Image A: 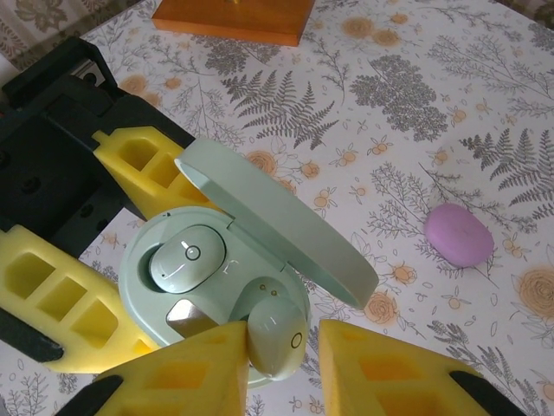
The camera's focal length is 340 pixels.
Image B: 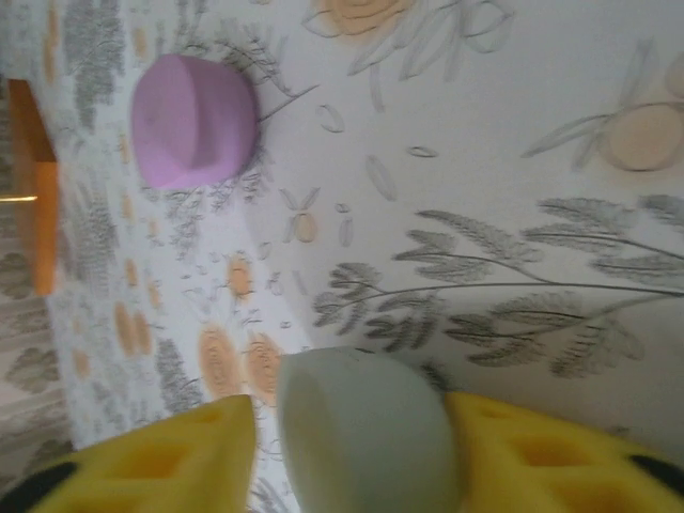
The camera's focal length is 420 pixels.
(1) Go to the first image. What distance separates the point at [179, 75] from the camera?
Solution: 44.1cm.
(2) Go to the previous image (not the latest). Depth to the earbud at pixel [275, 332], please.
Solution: 8.2cm.
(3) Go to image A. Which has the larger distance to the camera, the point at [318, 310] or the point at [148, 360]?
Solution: The point at [318, 310].
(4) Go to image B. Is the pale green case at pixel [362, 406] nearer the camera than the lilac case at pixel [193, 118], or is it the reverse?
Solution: The pale green case.
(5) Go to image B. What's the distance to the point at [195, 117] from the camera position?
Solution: 12.2cm.
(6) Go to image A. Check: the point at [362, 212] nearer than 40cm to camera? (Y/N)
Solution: Y.
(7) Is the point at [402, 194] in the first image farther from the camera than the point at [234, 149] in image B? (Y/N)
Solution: Y.
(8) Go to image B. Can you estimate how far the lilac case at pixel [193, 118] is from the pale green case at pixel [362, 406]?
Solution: 9.5cm.
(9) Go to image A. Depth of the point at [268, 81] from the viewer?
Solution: 41.9cm.
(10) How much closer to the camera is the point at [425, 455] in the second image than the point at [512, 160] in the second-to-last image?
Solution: 26.2cm.
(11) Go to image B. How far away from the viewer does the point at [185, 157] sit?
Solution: 13.1cm.
